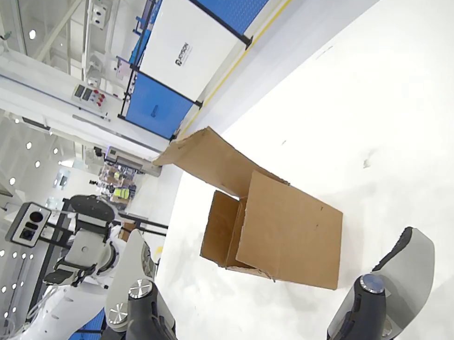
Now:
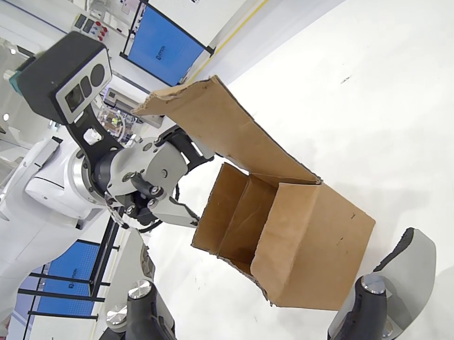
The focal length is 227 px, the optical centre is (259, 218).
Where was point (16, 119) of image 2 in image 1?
[22, 182]
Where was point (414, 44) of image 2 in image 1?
[322, 114]
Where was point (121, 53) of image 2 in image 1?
[119, 115]
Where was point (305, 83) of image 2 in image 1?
[262, 142]
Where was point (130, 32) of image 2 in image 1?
[126, 94]
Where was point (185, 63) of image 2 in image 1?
[177, 117]
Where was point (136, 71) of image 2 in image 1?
[133, 129]
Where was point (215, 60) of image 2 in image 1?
[204, 112]
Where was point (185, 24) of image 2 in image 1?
[174, 84]
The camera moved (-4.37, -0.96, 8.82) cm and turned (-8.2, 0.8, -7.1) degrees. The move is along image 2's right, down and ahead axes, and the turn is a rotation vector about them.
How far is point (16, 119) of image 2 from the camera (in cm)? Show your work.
Same point in image 1: (22, 182)
Lens distortion: too large to triangulate
Estimated depth ≈ 417.1 cm
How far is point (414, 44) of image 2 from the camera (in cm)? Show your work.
Same point in image 1: (322, 114)
Lens distortion: too large to triangulate
Estimated depth ≈ 19.2 cm
